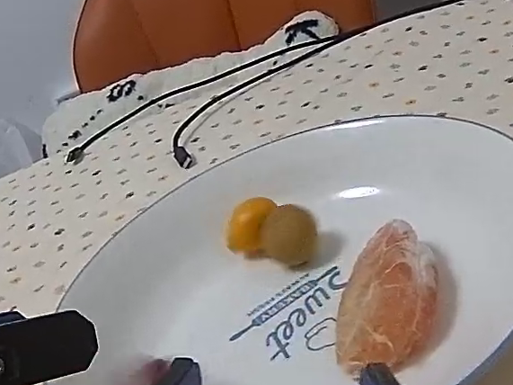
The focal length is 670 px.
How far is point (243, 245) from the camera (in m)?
0.303
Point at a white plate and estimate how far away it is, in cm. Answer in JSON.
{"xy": [160, 289], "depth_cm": 30.9}
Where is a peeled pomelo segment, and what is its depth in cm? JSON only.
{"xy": [390, 297], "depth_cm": 23.0}
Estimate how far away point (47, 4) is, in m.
1.714
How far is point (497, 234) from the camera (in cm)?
24.4
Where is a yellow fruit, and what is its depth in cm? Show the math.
Location: (245, 224)
Opposite edges: (238, 252), (258, 197)
Apparent size = √((258 − 238)² + (252 − 197)²) = 59 px
Real size ≈ 2.6 cm
Depth = focal length × real size ÷ apparent size = 670 × 2.6 ÷ 59 = 29.5 cm
